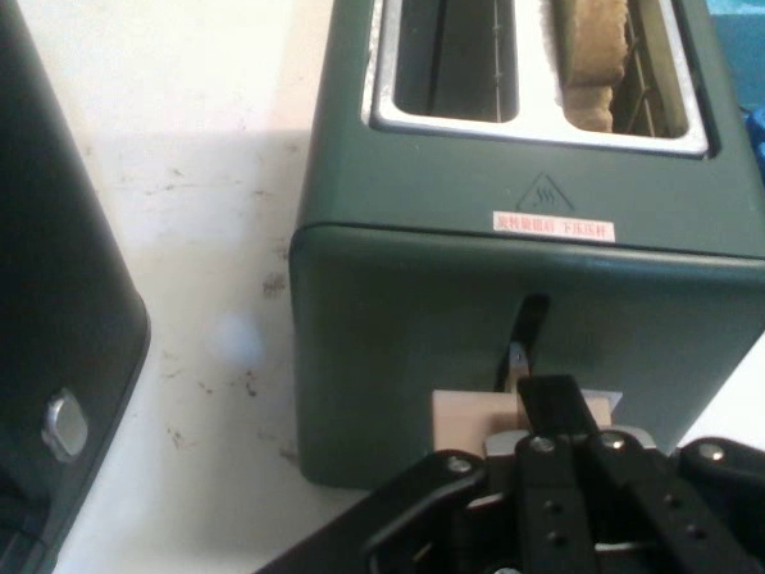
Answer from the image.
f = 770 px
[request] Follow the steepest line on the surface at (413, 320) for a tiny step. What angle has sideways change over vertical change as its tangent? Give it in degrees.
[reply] 0
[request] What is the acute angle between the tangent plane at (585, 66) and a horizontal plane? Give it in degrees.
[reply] 73
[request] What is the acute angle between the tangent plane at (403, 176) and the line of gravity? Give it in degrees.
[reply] 88
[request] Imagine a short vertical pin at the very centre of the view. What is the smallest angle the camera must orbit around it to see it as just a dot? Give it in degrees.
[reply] 37
